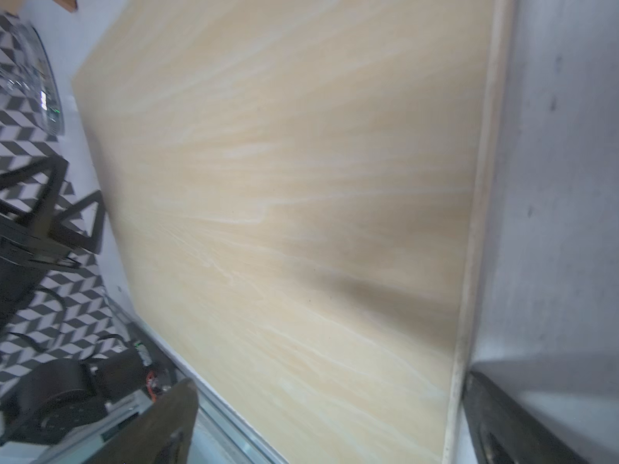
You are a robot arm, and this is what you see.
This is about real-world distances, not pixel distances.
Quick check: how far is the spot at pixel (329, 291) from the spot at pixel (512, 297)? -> About 67 mm
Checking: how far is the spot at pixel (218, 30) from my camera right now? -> About 122 mm
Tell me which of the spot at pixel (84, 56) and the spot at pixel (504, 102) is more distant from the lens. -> The spot at pixel (84, 56)
